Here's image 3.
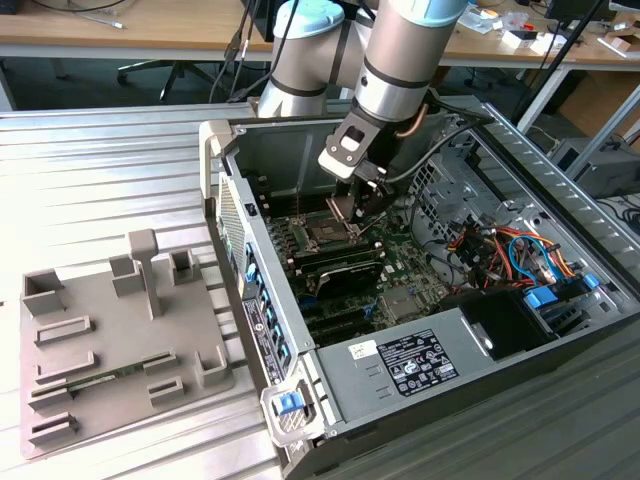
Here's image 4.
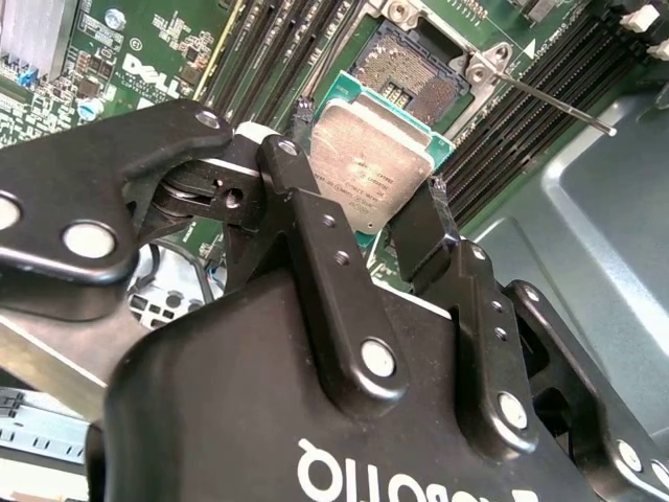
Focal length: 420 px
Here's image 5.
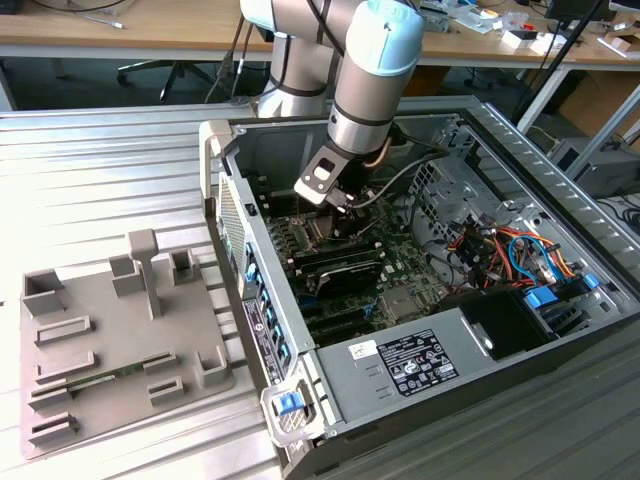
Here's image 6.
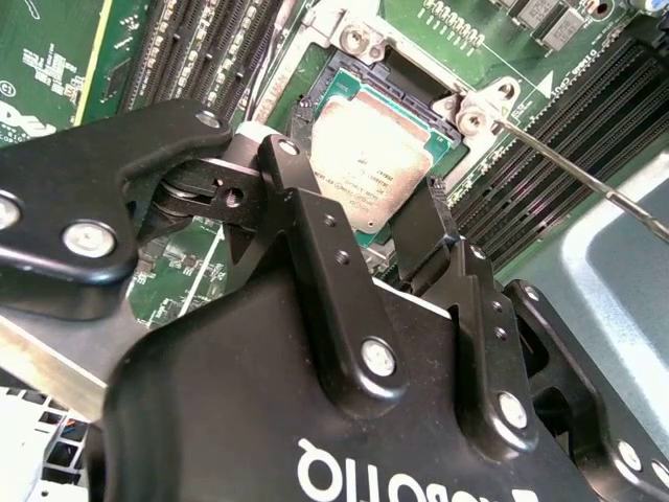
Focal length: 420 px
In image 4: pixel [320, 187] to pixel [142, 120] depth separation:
5.9 cm
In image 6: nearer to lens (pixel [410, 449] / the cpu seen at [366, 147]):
pixel [410, 449]
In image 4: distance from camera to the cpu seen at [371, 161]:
14.2 cm
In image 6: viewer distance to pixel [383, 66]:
12.6 cm
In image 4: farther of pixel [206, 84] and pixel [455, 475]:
pixel [206, 84]
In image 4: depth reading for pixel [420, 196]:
14.9 cm
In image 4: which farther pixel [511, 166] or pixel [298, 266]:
pixel [511, 166]
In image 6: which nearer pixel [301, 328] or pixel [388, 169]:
pixel [301, 328]
